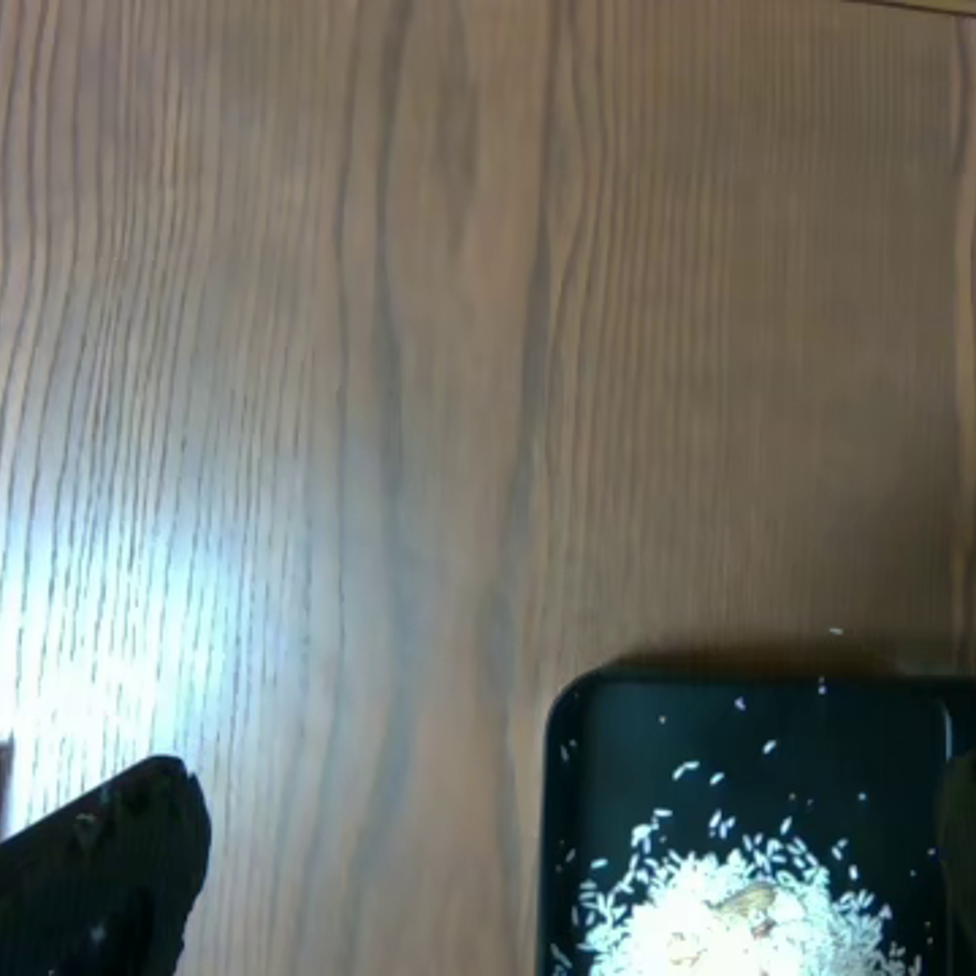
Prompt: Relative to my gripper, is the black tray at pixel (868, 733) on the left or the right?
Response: right

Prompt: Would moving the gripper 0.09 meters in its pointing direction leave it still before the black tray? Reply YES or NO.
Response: YES.

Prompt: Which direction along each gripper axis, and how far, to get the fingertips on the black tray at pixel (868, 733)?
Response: 0.128 meters right, 0.182 meters down, 0.216 meters forward.

